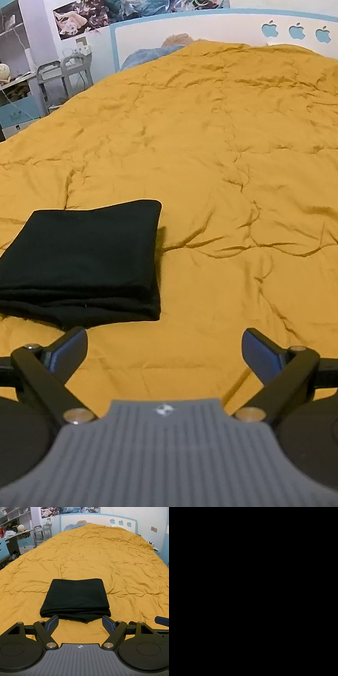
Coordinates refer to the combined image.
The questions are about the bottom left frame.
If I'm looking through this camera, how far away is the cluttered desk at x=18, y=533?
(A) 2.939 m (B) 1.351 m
B
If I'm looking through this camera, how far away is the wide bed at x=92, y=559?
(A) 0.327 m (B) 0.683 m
B
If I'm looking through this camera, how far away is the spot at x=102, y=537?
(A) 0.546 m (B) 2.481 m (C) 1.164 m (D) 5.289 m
C
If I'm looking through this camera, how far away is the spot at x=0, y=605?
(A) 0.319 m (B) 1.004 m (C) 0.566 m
A
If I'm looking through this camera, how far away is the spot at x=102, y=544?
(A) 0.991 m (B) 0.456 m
A
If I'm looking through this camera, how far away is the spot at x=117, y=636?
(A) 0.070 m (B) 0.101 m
A
